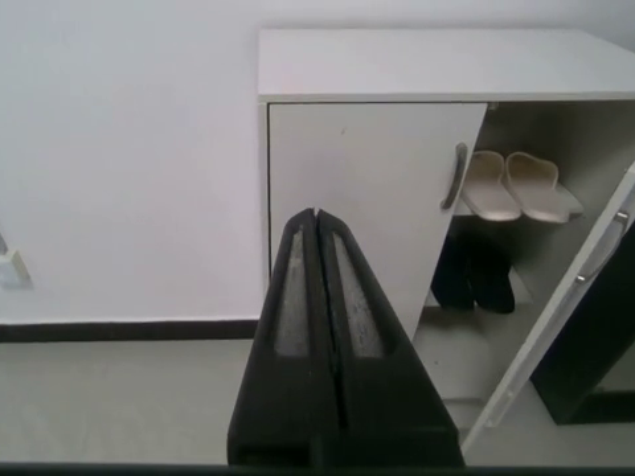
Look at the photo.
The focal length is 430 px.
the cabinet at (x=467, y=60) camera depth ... 22.5 inches
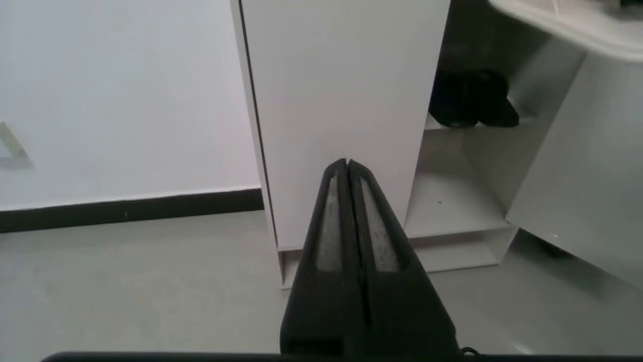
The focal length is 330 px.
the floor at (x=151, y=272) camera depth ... 30.3 inches
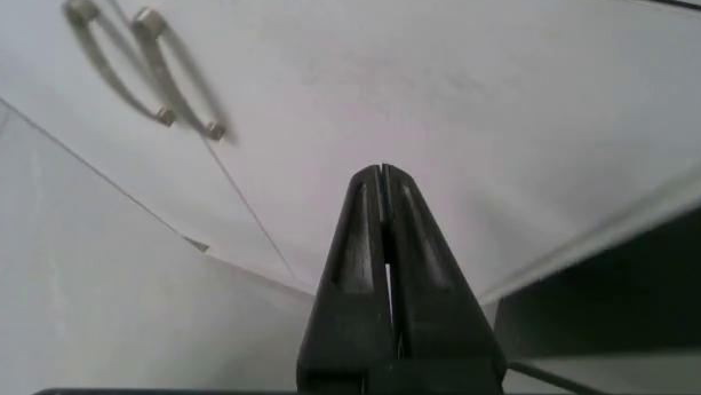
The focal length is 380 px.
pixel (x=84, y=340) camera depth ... 34.9 inches
